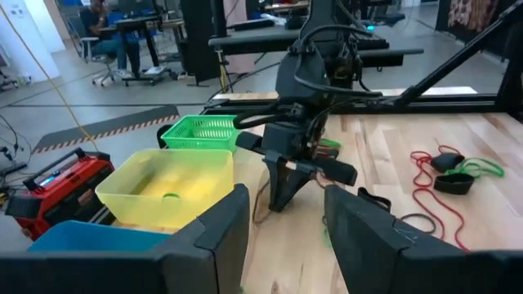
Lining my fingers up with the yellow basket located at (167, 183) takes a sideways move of 7.5 inches to the left.
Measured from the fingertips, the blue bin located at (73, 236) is 13.8 inches away.
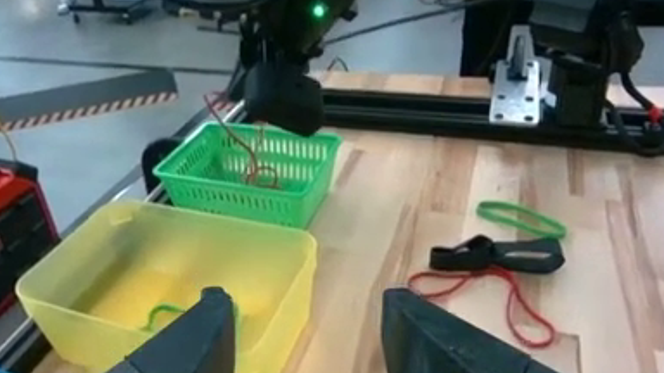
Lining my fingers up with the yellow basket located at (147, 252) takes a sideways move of 4.2 inches to the left.
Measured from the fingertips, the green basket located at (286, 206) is 14.7 inches away.
